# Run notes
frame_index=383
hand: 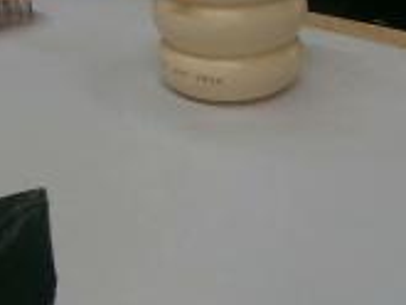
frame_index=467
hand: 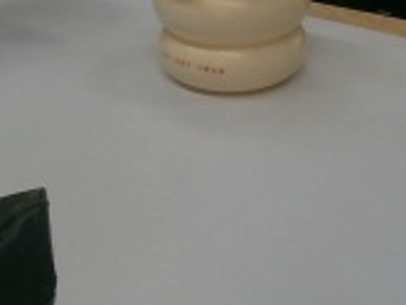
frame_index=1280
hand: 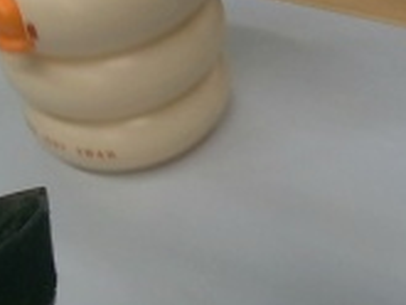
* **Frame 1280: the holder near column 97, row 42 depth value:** 0.198 m.
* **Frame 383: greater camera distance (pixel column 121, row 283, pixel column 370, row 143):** Pixel column 370, row 143.
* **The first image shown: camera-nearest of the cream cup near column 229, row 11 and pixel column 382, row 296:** Pixel column 382, row 296.
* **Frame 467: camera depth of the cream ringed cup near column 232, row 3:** 0.316 m.
